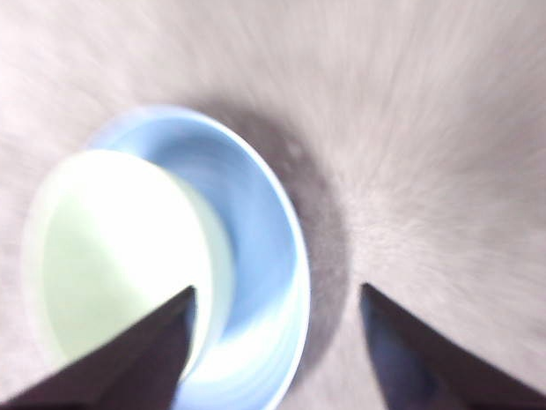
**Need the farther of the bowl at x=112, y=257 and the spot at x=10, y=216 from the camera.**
Depth comparison of the bowl at x=112, y=257 and the spot at x=10, y=216: the farther is the spot at x=10, y=216.

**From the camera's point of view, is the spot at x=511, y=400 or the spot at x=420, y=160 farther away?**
Checking the spot at x=420, y=160 against the spot at x=511, y=400, the farther from the camera turns out to be the spot at x=420, y=160.

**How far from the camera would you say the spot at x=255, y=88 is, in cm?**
In camera coordinates, the spot at x=255, y=88 has a depth of 23.3 cm.

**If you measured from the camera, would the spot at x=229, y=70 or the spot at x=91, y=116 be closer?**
Looking at the spot at x=229, y=70 and the spot at x=91, y=116, what sits nearer the lens is the spot at x=229, y=70.

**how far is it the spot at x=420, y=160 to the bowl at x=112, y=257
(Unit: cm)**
The bowl at x=112, y=257 lies at a distance from the spot at x=420, y=160 of about 20.1 cm.

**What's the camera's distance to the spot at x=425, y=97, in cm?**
The estimated depth of the spot at x=425, y=97 from the camera is 18.7 cm.

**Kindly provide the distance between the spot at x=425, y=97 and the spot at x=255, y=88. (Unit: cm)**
A straight line from the spot at x=425, y=97 to the spot at x=255, y=88 would be 9.6 cm long.

